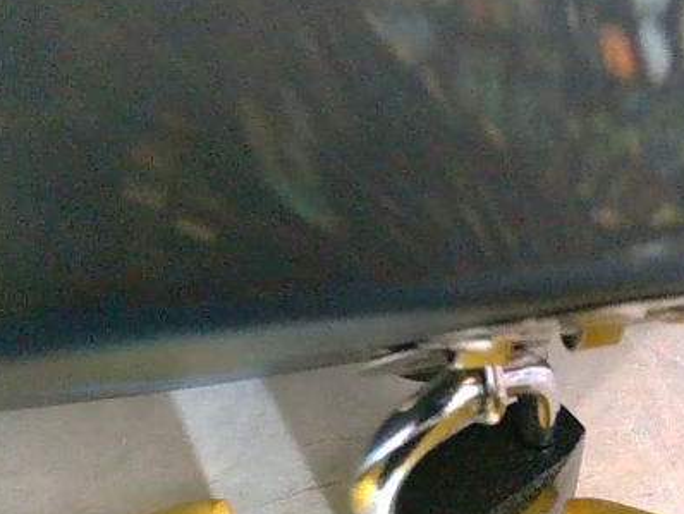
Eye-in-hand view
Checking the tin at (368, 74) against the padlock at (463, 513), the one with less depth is the tin.
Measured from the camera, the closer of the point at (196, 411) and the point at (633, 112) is the point at (633, 112).
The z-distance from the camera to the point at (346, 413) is 10.4 cm.
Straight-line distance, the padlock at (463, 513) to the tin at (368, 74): 5.8 cm.
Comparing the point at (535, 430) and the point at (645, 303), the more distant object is the point at (535, 430).
